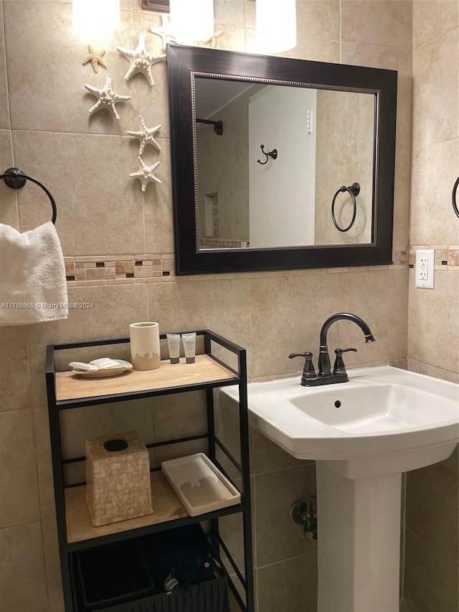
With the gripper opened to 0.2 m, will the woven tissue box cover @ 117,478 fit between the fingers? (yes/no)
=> Yes
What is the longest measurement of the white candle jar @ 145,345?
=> Approximately 0.10 m
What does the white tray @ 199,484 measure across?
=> Approximately 0.12 m
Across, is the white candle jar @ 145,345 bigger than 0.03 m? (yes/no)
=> Yes
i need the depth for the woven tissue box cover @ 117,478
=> Approximately 1.55 m
